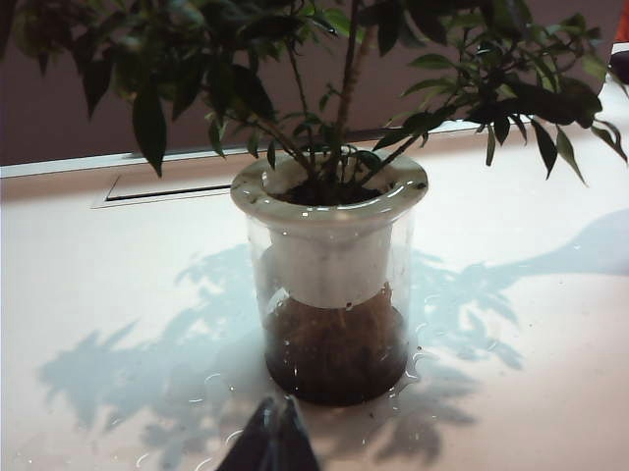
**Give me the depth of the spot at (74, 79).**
approximately 24.4 inches

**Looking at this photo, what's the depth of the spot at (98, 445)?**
approximately 10.5 inches

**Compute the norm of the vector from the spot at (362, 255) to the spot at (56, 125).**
approximately 23.6 inches

